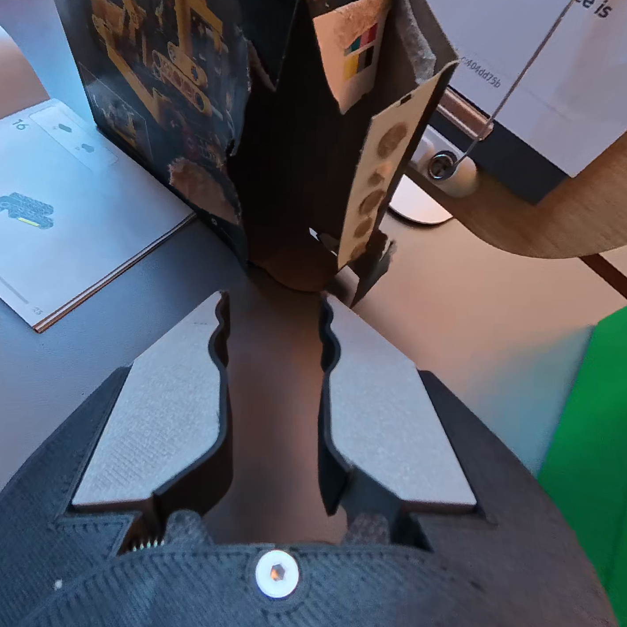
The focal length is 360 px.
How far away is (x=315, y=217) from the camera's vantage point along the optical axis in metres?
0.197

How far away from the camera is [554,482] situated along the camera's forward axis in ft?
0.562

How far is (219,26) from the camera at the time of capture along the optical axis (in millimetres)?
108

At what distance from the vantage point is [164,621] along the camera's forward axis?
42mm

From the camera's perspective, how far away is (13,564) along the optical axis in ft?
0.156

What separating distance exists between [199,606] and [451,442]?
56 mm

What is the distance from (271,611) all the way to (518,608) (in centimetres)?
3.5

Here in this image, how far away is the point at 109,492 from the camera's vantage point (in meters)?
0.059

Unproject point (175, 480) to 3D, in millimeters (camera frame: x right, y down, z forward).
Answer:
(-26, 31, 62)

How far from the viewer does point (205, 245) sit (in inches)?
7.57

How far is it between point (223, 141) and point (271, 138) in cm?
1.9

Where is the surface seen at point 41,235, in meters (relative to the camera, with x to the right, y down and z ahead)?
(-0.136, -0.039, 0.165)

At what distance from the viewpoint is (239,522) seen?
136 mm

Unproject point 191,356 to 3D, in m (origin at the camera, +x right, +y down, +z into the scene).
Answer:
(-0.034, 0.012, 0.094)

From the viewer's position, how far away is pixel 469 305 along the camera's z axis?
0.748 ft

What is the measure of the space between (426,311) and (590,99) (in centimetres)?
11.0
